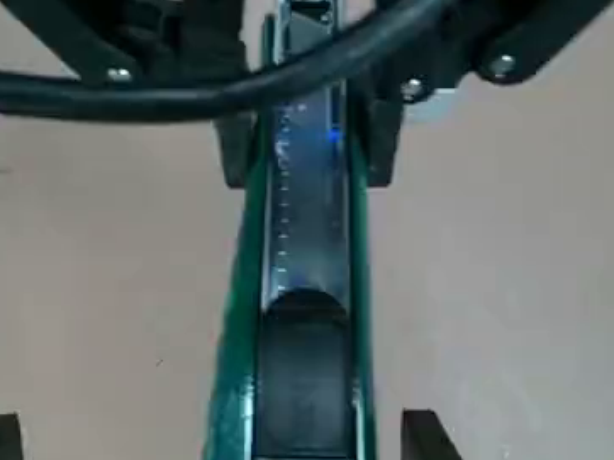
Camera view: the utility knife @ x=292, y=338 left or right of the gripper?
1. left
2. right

2

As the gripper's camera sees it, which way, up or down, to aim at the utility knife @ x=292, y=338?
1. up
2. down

1

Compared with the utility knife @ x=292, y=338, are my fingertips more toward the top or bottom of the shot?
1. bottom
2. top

1

